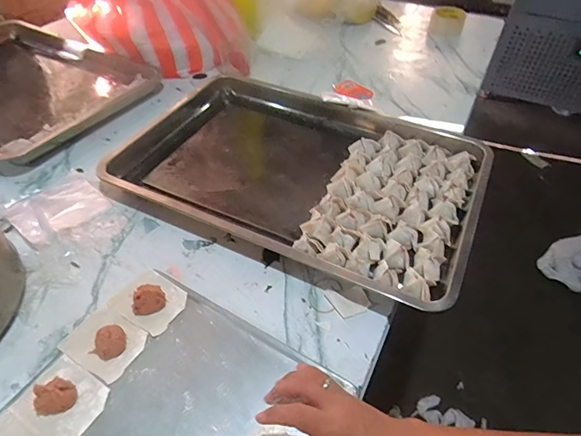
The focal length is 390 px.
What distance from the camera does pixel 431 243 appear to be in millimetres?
553

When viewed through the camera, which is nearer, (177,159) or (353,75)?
(177,159)

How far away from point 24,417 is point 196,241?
289 millimetres

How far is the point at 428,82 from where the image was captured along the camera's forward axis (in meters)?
0.926

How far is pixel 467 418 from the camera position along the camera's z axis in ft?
3.375

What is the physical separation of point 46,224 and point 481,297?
54.22 inches

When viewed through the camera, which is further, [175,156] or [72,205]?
[175,156]

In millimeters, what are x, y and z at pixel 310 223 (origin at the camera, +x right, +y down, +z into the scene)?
(30, 8, 582)

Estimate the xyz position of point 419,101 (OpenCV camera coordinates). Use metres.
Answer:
(0.290, -0.261, 0.867)

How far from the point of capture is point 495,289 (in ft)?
4.577

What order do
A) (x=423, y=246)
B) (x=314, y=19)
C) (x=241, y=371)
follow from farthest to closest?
(x=314, y=19) > (x=423, y=246) > (x=241, y=371)

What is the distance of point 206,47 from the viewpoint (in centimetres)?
95.3

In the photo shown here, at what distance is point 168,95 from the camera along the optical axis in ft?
2.933

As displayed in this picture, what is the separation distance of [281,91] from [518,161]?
4.832 feet

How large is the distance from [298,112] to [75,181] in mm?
448

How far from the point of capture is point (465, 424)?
102.9 cm

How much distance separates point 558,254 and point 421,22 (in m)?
0.931

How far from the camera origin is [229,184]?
68.0cm

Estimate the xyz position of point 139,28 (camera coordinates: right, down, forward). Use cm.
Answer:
(-34.6, -43.4, 88.4)

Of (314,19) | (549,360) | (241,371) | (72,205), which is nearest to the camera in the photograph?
(241,371)

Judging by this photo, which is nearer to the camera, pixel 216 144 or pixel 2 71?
pixel 216 144

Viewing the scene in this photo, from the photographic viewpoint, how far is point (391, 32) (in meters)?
1.139

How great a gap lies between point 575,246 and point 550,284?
6.68 inches
